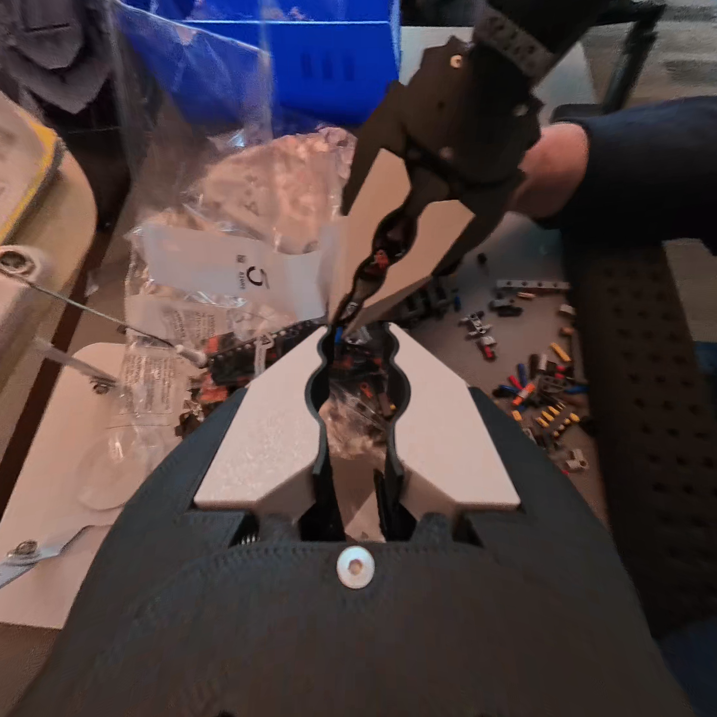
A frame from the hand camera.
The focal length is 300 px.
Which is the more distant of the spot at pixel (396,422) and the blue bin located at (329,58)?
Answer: blue bin located at (329,58)
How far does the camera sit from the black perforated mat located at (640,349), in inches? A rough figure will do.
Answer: 10
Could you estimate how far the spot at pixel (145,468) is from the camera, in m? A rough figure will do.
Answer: 0.25
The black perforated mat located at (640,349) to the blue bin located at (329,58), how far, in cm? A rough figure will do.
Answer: 42
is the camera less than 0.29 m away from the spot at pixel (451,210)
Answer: yes
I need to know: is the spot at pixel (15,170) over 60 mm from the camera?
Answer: yes
